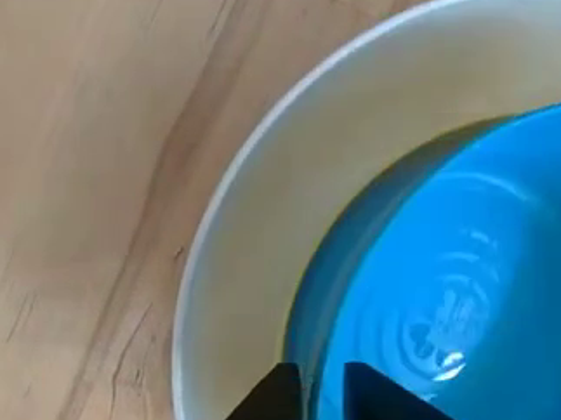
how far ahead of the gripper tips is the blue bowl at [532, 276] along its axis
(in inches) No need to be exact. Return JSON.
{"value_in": 2}

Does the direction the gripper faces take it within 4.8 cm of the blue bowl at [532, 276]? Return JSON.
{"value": false}

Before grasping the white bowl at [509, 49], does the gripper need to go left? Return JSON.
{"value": false}

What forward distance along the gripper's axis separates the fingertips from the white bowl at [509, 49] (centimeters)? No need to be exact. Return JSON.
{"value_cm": 4}

